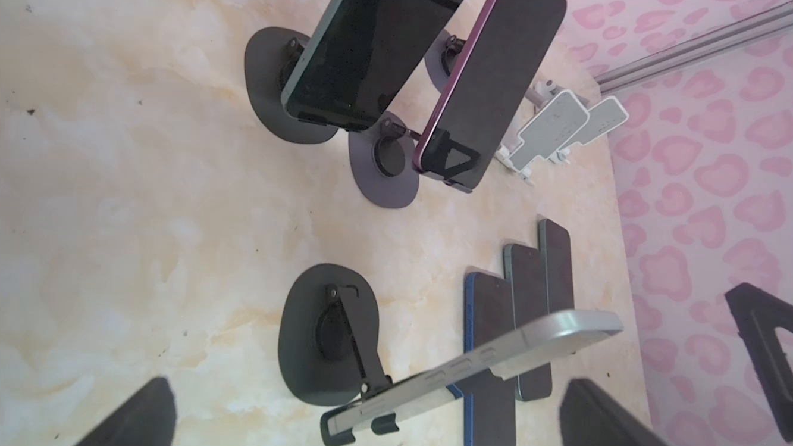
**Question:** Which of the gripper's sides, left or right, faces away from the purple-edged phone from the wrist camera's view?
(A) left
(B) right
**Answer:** (A)

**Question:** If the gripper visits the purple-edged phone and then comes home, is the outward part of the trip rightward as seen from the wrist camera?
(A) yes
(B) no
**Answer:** (A)

